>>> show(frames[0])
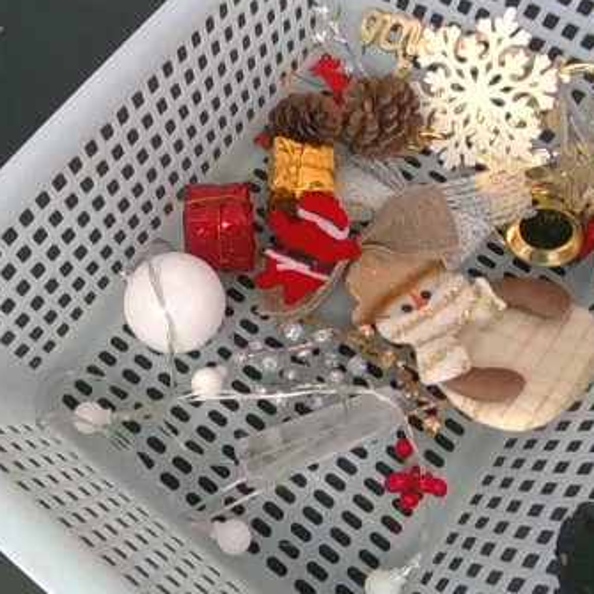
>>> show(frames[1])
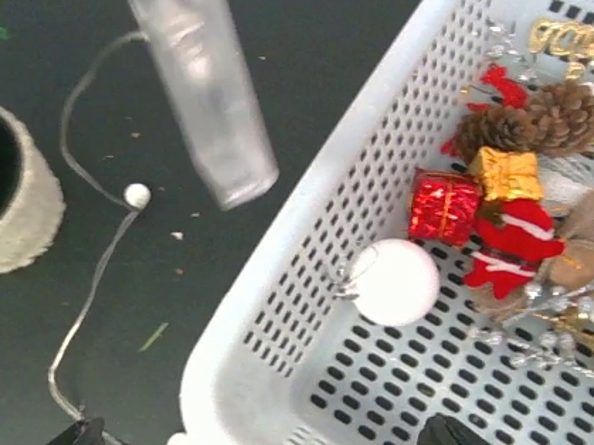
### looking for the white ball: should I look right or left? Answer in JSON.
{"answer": "right"}

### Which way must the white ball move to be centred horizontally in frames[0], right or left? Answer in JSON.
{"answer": "right"}

